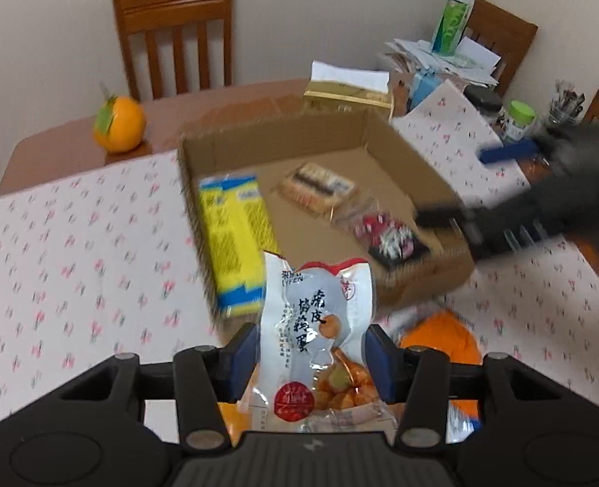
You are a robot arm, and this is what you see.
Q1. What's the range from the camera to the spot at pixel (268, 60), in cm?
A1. 123.7 cm

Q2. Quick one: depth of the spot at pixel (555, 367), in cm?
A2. 29.8 cm

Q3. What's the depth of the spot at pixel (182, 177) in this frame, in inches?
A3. 13.3 in

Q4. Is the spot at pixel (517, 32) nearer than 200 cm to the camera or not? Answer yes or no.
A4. Yes

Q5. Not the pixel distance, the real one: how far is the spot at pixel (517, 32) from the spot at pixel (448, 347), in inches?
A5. 53.0 in

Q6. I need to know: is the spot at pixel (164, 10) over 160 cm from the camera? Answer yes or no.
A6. No

